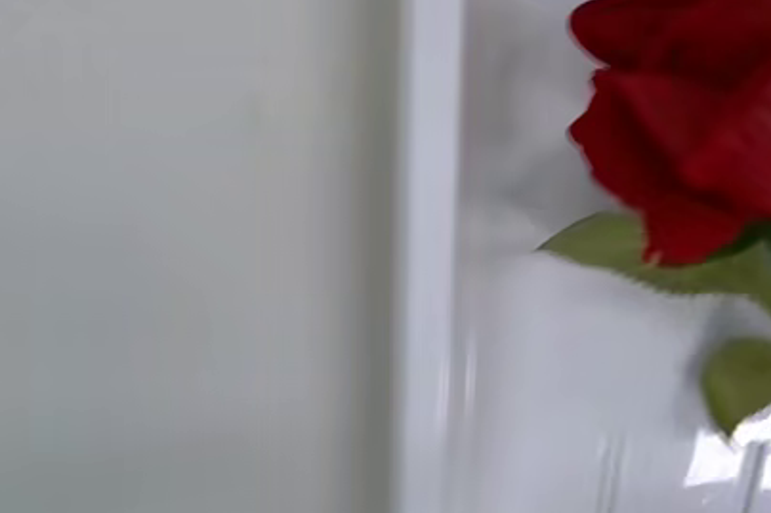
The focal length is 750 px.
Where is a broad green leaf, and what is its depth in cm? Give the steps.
Position in the image: (739, 380)
Endpoints: (727, 343), (769, 405)
Apparent size = sqrt((769 - 727)**2 + (405 - 343)**2) = 75 px
Actual size ~ 2.4 cm
Distance from the camera = focal length * actual size / apparent size = 750 * 2.4 / 75 = 24.0 cm
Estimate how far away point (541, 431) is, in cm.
26.1
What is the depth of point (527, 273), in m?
0.240
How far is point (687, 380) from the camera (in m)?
0.250
